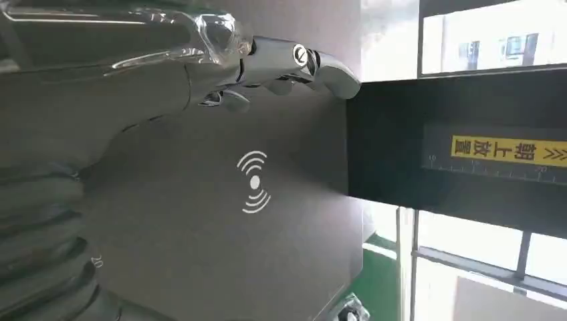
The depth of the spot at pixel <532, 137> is 9.7 inches.
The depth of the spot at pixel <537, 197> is 10.0 inches.
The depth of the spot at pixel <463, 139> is 11.0 inches.
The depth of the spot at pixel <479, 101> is 10.3 inches.
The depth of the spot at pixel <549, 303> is 79.0 inches.
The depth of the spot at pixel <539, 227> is 10.2 inches.
